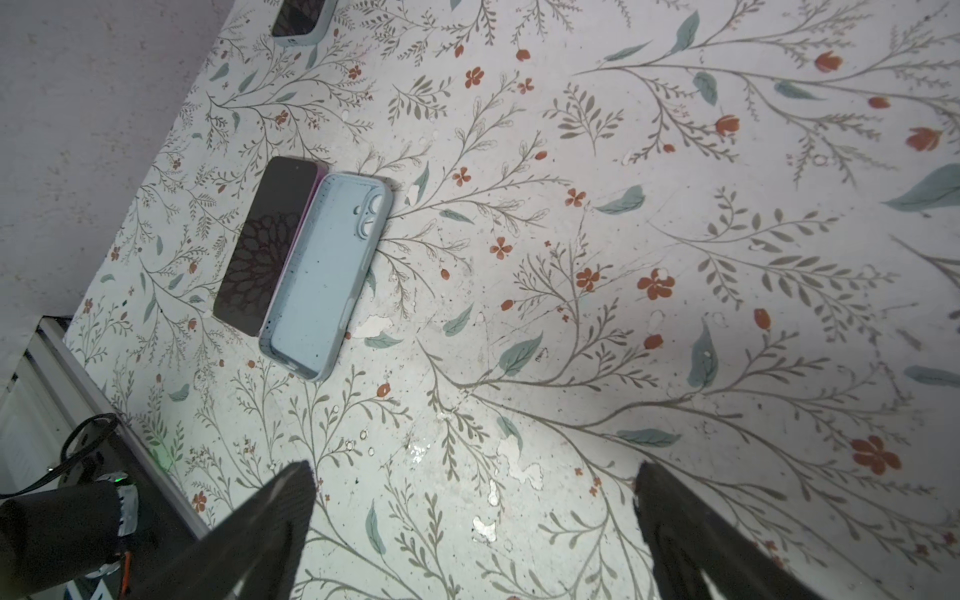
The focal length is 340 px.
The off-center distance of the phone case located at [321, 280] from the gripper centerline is twelve centimetres left.
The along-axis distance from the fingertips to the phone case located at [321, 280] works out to eighteen centimetres.
